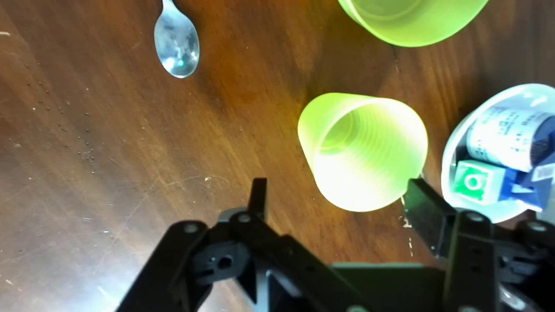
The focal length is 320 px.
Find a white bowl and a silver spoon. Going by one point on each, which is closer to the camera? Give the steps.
White bowl: pixel (530, 95), depth ~ 27.2 cm
Silver spoon: pixel (176, 37), depth ~ 21.3 cm
Depths: 21.3 < 27.2
Closer: silver spoon
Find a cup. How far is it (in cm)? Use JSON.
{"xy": [363, 137], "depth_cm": 26.2}
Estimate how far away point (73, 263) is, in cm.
27.6
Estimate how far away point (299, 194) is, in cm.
29.6
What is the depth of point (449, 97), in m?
0.291
